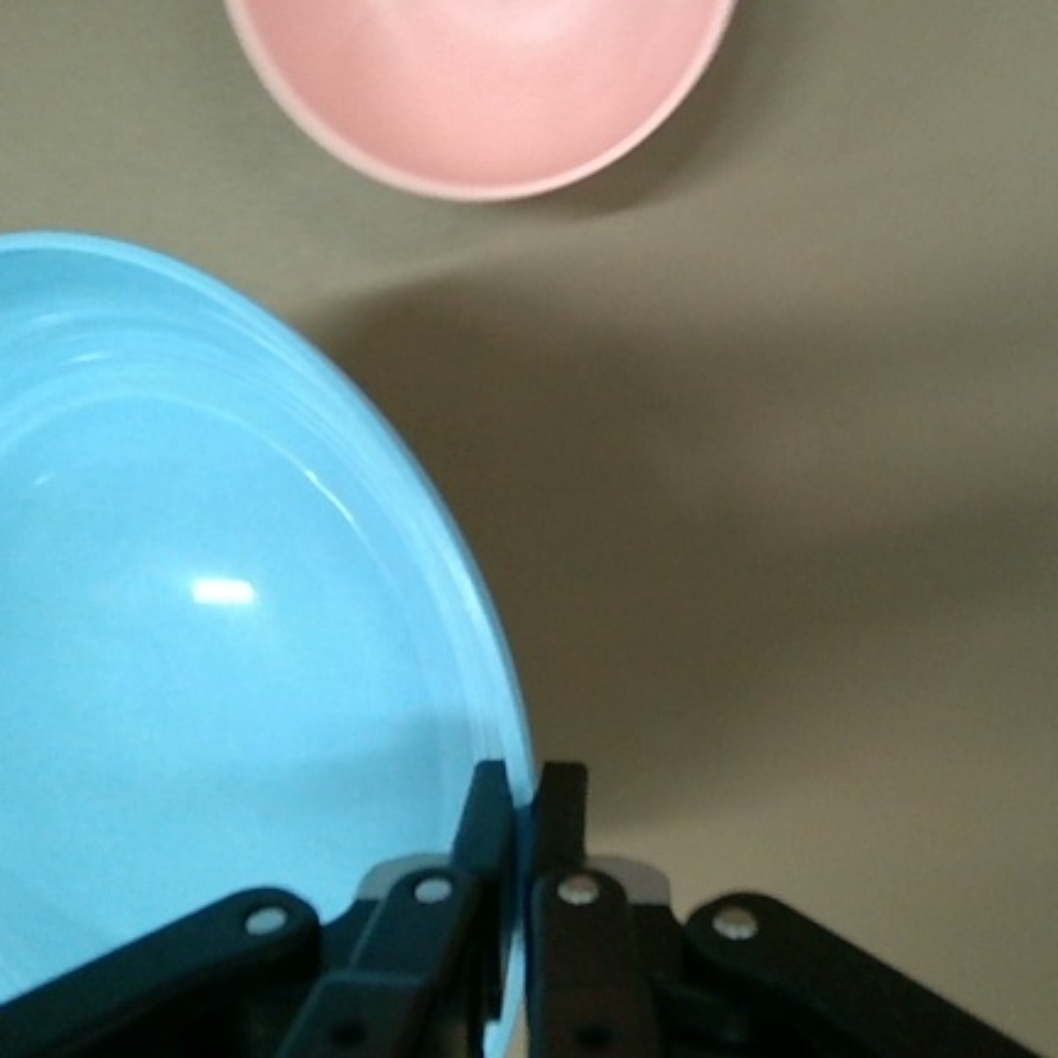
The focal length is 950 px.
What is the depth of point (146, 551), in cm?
18.1
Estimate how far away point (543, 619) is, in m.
0.336
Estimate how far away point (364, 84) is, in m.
0.269
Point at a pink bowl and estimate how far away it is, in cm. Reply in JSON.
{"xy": [479, 40], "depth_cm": 28.3}
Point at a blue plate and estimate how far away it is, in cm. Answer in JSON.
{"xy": [158, 654], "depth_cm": 18.5}
